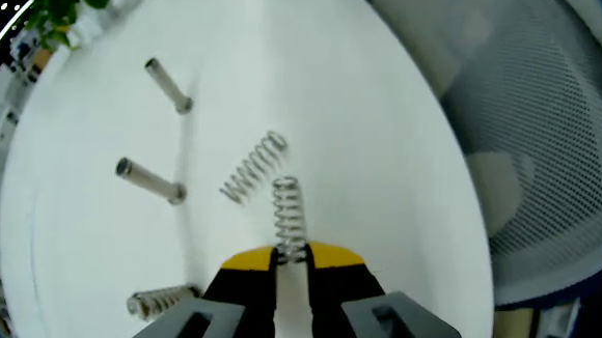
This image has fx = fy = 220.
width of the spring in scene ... 1.7 centimeters
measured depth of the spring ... 12.8 centimeters
